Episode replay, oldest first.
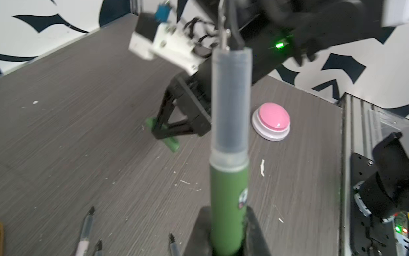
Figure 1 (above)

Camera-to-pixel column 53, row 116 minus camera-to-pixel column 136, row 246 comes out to 0.108 m.
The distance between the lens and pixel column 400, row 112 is 0.561 m.
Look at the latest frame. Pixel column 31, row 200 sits 0.359 m from the camera.
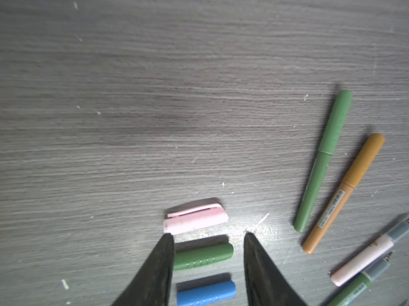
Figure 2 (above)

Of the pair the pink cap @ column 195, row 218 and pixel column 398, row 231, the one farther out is pixel column 398, row 231.
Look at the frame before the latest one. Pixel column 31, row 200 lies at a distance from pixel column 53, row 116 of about 0.150 m.
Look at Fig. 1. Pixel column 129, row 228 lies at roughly 0.351 m from the camera.
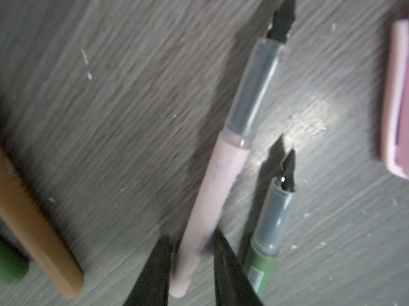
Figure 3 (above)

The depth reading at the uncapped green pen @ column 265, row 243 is 0.088 m.
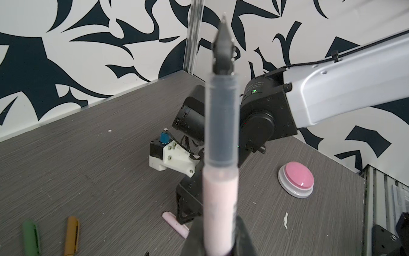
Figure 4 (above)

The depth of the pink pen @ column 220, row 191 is 0.064 m.
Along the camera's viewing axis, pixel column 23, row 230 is 0.344 m out.
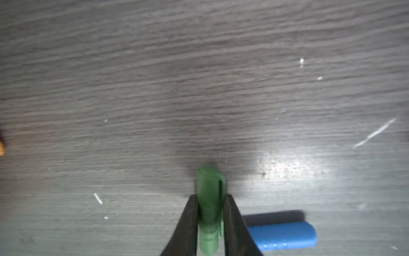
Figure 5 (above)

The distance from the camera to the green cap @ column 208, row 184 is 0.086 m.
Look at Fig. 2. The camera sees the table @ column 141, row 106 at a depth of 0.142 m.
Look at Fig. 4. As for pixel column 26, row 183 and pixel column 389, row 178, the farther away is pixel column 389, row 178.
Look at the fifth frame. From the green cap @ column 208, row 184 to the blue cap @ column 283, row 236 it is 0.060 m.
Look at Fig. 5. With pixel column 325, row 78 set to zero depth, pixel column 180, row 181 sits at 0.026 m.
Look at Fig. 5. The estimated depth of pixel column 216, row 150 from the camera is 0.090 m.
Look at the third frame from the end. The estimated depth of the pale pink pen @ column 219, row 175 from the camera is 0.073 m.
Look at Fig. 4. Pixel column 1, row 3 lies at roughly 0.381 m from the camera.
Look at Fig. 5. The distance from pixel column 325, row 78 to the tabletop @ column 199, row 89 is 0.065 m.
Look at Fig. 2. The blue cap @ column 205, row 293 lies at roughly 0.172 m from the camera.
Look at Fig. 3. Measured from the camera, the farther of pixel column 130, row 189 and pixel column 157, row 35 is pixel column 130, row 189.
